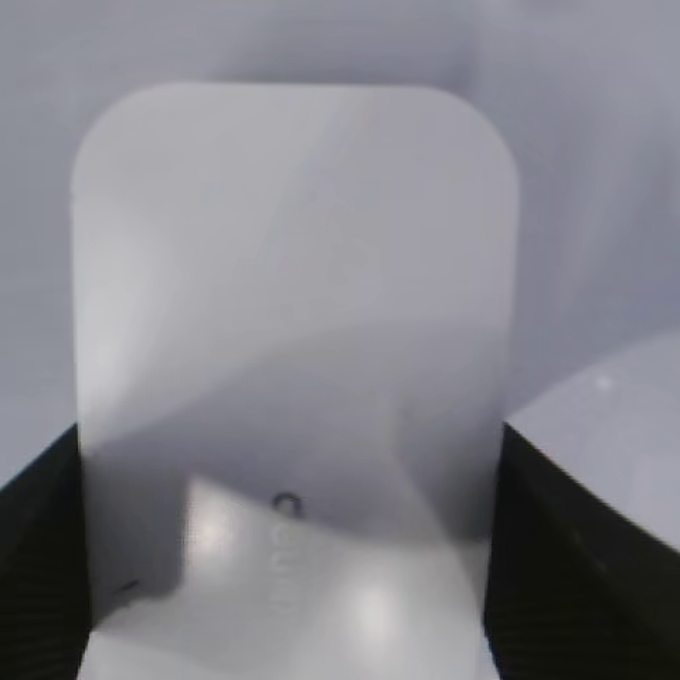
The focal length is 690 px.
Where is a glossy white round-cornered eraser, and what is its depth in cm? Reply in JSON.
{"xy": [289, 313], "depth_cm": 9.8}
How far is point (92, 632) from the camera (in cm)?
10.6
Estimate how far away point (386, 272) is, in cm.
9.7
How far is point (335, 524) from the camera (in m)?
0.10
